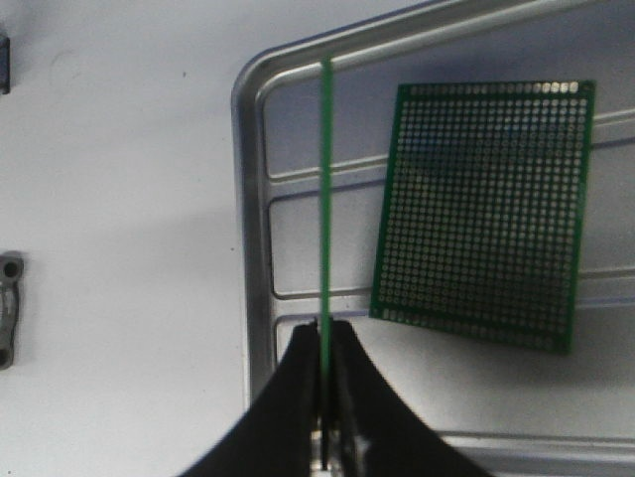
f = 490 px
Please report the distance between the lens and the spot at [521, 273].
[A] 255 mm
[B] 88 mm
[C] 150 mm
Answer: C
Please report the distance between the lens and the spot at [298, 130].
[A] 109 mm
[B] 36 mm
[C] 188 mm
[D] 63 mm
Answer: C
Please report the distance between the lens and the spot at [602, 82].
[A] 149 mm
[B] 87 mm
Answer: A
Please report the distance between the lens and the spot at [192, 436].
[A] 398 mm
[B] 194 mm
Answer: B
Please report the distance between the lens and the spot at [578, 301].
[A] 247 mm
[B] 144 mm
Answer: B
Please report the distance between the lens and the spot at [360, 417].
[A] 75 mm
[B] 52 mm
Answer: A
